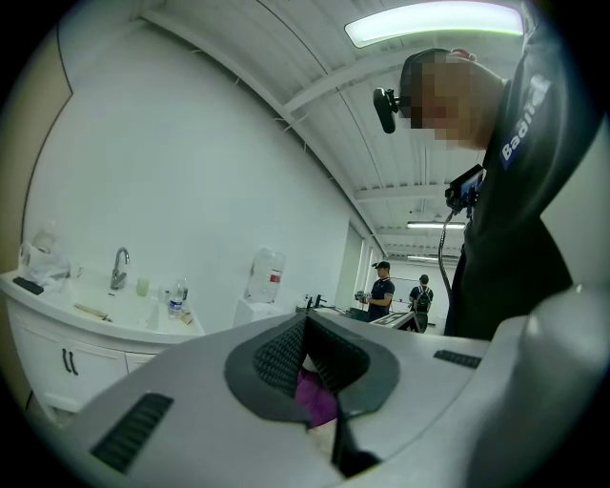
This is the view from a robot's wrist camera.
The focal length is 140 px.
point (375, 213) distance to camera ... 10.4 ft
point (274, 315) distance from viewpoint ... 3.7 ft
camera proximity point (396, 162) vs point (436, 234) ... point (396, 162)
point (415, 249) distance from viewpoint ... 12.4 ft
